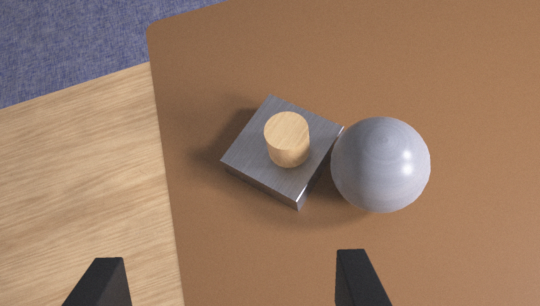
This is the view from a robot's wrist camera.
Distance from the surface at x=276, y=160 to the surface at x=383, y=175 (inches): 3.3
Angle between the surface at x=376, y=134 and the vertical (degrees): 79
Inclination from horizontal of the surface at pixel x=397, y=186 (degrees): 51
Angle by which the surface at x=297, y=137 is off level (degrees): 0
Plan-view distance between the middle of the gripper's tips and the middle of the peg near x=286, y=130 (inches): 5.0
